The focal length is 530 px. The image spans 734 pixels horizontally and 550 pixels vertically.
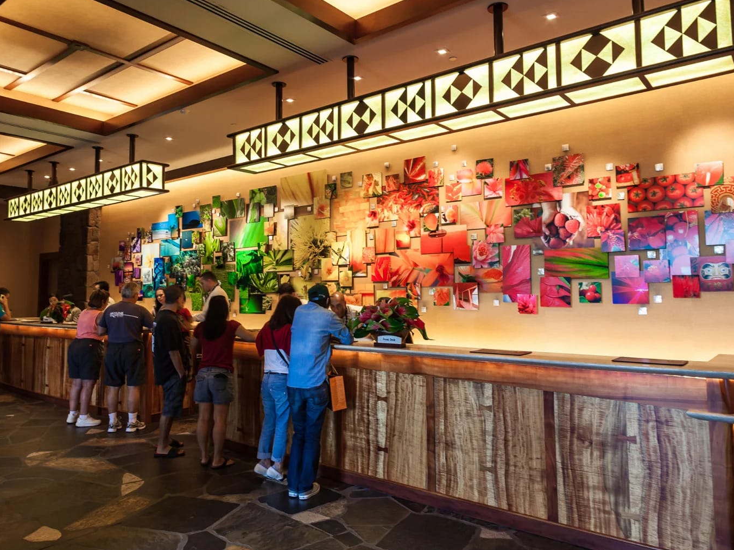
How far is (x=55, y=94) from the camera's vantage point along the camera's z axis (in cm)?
659

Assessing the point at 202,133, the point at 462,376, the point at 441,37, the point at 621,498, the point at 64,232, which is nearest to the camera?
the point at 621,498

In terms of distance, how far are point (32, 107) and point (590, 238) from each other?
22.4 feet

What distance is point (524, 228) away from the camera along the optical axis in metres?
5.56

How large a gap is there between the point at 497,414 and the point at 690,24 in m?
2.70

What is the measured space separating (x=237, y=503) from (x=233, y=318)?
5.15m

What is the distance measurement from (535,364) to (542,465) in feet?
2.16

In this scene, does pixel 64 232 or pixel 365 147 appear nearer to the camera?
pixel 365 147

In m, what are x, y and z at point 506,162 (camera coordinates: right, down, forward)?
(1.54, -1.24, 5.77)

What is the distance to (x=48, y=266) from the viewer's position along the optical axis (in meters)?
13.6

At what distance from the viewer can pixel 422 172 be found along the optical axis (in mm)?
6401

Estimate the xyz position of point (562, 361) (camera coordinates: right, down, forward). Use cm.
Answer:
(120, 53, 323)

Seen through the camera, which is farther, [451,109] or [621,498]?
[451,109]

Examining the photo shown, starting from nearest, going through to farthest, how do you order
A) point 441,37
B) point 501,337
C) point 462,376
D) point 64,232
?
point 462,376 < point 441,37 < point 501,337 < point 64,232

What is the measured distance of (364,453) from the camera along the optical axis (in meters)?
4.30

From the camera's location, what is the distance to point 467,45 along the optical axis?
15.5 feet

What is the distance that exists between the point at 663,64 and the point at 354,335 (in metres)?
2.95

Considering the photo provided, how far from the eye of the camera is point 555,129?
5.44 m

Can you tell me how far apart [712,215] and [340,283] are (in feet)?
14.3

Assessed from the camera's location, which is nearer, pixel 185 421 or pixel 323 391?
pixel 323 391

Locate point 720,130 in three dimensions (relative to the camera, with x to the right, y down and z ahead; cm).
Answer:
(308, -126, 455)

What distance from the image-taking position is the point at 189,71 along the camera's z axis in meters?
5.85

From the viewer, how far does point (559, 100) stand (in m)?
3.70
